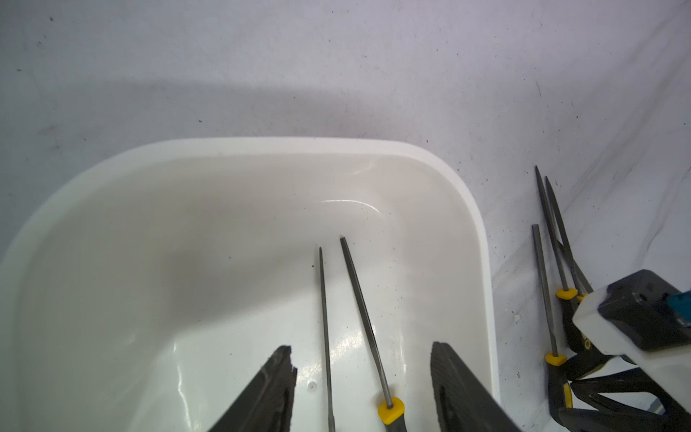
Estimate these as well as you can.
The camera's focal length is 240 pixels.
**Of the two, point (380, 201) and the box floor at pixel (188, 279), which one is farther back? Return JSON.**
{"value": "point (380, 201)"}

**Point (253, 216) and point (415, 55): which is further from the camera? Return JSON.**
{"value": "point (415, 55)"}

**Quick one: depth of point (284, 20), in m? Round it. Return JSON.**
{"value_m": 0.15}

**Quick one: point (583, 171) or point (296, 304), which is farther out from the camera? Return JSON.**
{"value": "point (583, 171)"}

